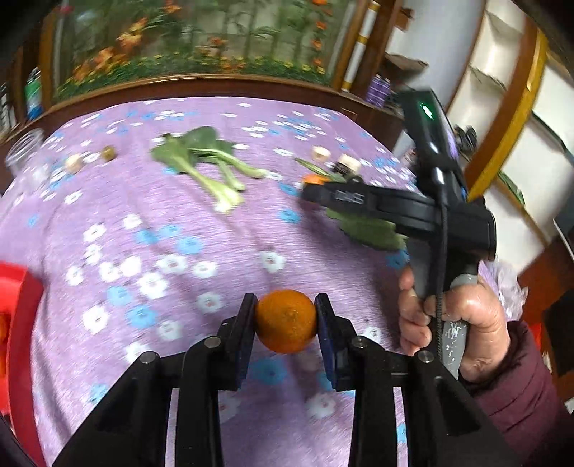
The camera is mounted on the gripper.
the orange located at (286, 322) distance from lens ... 0.098 metres.
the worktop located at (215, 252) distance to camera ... 0.182 metres.
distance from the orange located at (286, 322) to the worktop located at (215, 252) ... 0.108 metres.
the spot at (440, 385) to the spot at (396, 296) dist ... 0.159 metres.
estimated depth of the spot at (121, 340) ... 0.113 metres.
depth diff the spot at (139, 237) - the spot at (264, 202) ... -0.067 metres.
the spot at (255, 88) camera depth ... 0.987 metres.
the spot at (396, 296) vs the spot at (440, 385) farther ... The spot at (396, 296).
